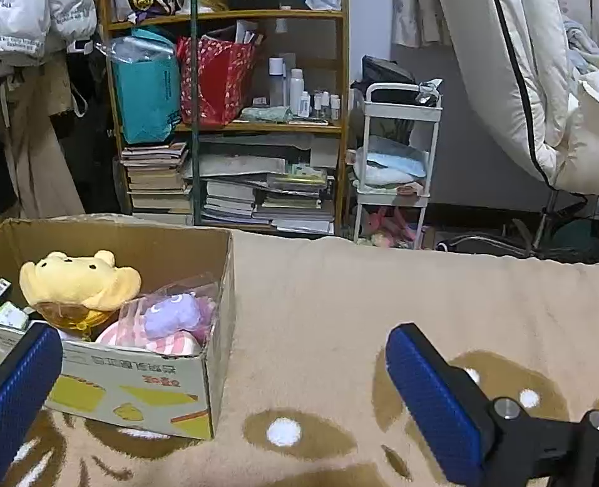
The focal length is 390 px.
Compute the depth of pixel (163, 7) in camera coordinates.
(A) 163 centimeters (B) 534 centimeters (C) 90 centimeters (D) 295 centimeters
(C) 90 centimeters
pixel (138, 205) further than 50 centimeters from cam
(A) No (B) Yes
(B) Yes
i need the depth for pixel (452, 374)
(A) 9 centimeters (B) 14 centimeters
(A) 9 centimeters
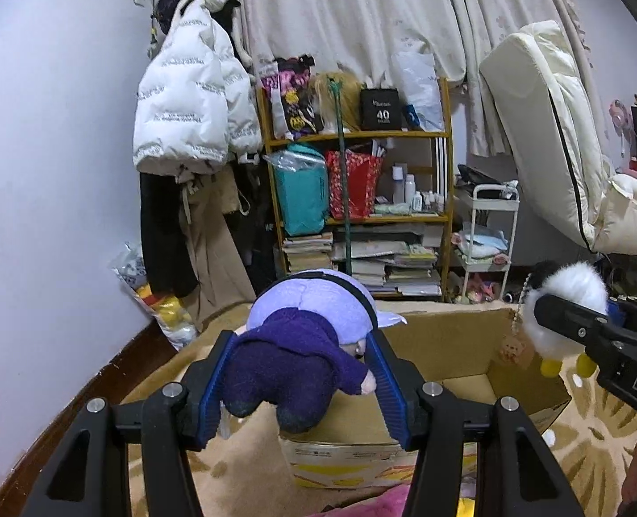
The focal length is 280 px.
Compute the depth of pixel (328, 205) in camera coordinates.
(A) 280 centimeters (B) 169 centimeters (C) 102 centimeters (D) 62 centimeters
(C) 102 centimeters
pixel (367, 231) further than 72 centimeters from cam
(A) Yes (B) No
(A) Yes
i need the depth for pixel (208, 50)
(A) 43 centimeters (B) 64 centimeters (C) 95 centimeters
(B) 64 centimeters
